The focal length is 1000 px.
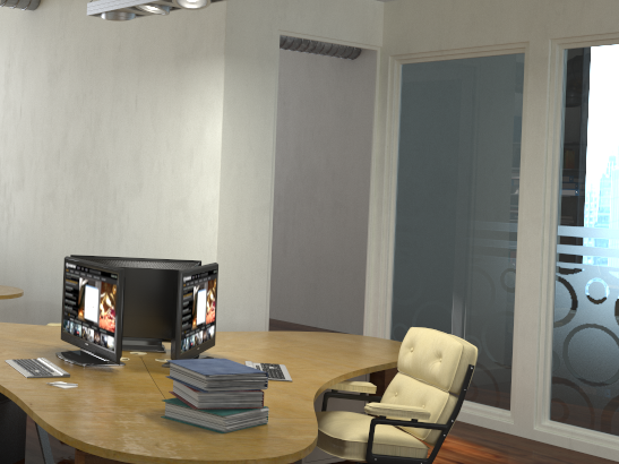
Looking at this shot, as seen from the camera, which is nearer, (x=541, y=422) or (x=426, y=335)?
(x=426, y=335)

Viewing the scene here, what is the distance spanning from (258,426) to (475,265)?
4.36m

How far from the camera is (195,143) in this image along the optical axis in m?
7.91

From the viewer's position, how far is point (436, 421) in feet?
17.8

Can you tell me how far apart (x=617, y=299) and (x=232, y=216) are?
273 cm

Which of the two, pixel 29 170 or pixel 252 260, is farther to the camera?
pixel 29 170

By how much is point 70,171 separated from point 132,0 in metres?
3.25

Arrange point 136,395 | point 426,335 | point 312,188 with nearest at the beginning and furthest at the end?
point 136,395
point 426,335
point 312,188

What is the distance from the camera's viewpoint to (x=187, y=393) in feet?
14.3

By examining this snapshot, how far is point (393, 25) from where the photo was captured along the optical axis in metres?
8.86

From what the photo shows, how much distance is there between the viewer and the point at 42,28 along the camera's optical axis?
9.56 m

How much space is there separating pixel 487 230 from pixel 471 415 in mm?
1446

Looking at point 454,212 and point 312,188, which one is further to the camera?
point 312,188

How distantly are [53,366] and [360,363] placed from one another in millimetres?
1894

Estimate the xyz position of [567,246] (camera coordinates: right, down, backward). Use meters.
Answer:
(1.81, 0.09, -7.88)

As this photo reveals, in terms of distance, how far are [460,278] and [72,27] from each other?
162 inches

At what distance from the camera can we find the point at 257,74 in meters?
7.92

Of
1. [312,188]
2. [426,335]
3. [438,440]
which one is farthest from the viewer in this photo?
[312,188]

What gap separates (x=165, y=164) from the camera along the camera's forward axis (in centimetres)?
817

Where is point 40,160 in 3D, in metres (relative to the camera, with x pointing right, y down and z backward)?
(-2.61, -0.70, -9.56)

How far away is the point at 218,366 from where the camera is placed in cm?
442

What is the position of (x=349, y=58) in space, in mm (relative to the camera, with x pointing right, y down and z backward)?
(481, -2196, -12995)

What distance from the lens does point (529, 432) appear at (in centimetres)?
801
